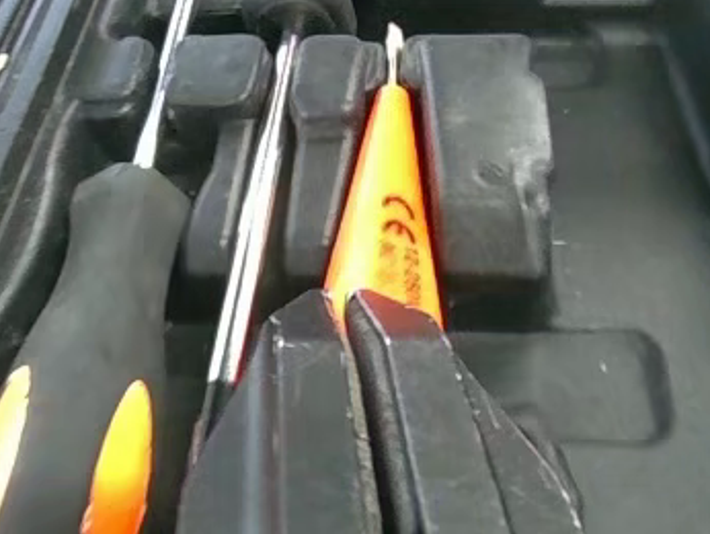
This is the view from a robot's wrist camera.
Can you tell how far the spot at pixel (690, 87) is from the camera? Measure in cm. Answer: 15.9
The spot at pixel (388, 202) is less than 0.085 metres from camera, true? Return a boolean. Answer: false
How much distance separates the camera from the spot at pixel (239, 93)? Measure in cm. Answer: 14.2
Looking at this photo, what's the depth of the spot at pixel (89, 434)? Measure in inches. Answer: 3.9
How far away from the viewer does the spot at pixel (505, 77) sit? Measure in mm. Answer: 140
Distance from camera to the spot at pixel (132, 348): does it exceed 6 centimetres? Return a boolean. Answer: true
